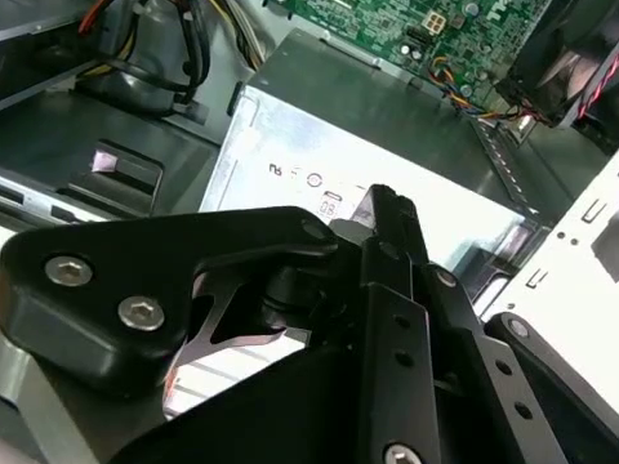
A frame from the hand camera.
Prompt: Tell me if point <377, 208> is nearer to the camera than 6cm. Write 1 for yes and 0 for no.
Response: 0

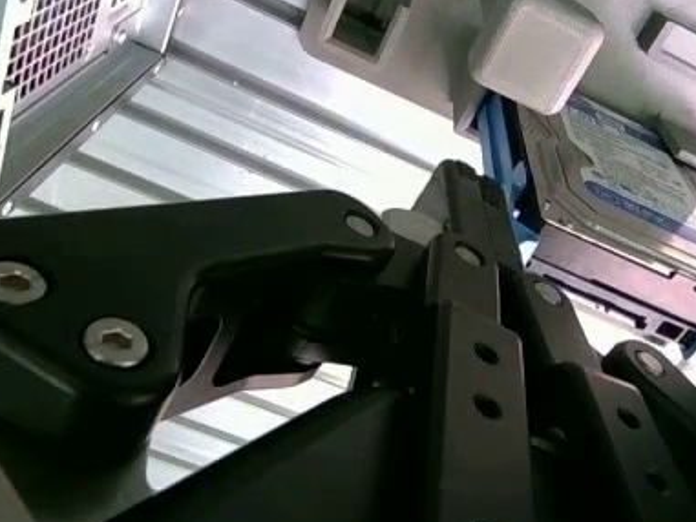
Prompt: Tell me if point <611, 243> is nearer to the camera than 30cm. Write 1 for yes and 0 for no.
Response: 1

